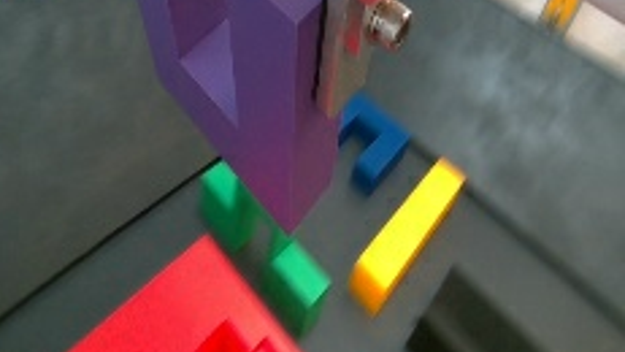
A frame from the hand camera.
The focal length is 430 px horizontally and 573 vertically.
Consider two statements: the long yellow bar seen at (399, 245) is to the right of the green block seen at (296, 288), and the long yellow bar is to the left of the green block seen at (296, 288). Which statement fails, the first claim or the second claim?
The second claim
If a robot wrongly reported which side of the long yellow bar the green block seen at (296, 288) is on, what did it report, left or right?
Right
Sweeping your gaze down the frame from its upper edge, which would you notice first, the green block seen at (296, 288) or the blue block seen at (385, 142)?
The blue block
